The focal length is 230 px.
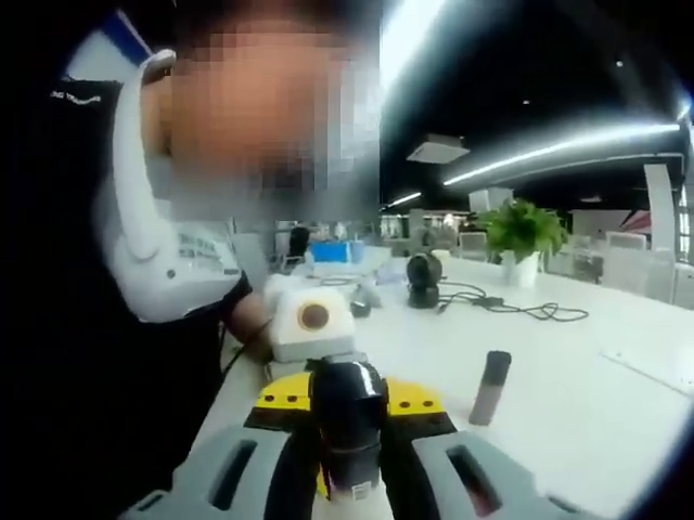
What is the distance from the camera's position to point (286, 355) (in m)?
0.247

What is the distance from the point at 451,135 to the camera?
10.229 ft

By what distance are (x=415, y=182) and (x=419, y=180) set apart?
98 mm

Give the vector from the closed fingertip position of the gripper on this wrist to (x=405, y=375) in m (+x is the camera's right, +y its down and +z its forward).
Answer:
(0.057, 0.100, 0.176)

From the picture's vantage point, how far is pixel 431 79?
1838mm

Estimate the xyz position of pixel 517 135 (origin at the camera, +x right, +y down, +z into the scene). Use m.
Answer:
(2.539, -2.106, 2.536)

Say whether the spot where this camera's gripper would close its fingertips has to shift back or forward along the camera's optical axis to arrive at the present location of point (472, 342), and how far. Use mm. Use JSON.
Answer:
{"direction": "forward", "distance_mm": 244}

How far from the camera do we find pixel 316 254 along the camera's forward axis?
1530 mm

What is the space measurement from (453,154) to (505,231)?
3.637 meters

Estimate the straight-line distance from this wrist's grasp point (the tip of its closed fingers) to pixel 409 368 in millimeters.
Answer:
225

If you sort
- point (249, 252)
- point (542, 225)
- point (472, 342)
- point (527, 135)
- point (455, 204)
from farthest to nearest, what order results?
point (455, 204) → point (527, 135) → point (249, 252) → point (542, 225) → point (472, 342)

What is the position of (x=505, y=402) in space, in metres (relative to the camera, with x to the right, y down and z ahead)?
(0.181, 0.164, 0.202)

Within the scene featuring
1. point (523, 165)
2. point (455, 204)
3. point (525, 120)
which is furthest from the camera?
point (455, 204)

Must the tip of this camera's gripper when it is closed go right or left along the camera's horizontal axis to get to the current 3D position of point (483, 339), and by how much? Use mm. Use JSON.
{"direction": "right", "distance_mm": 228}

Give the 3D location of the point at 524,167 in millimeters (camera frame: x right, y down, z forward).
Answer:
(3185, -1936, 3236)

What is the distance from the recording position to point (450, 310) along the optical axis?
1.831ft

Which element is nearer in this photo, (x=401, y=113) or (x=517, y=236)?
(x=517, y=236)

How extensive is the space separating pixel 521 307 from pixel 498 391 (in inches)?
17.64

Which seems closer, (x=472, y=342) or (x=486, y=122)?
(x=472, y=342)

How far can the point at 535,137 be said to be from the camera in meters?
2.362

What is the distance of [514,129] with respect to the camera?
7.886 ft

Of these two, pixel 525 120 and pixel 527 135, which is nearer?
pixel 525 120

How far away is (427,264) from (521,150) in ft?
13.351

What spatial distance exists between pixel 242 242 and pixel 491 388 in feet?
4.928

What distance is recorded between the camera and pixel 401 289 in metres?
0.816

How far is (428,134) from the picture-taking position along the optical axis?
3162 mm

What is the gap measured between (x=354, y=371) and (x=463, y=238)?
3.513m
